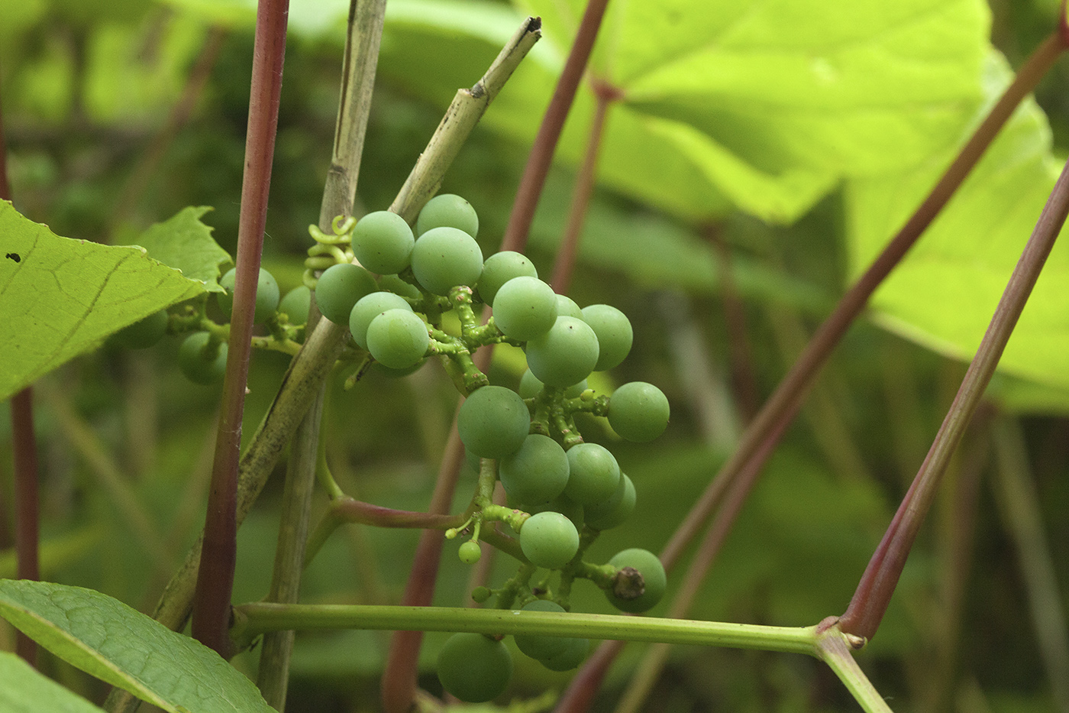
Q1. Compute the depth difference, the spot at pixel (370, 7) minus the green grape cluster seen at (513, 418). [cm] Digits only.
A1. 2.9

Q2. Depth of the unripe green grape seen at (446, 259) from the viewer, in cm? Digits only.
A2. 19.0

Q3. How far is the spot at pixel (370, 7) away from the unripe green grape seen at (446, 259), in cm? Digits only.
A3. 5.0

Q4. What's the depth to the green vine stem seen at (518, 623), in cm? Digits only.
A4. 18.9

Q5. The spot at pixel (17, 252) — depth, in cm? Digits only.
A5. 19.3

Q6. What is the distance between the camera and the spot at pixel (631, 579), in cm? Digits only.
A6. 20.5

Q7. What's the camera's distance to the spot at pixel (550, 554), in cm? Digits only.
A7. 17.9

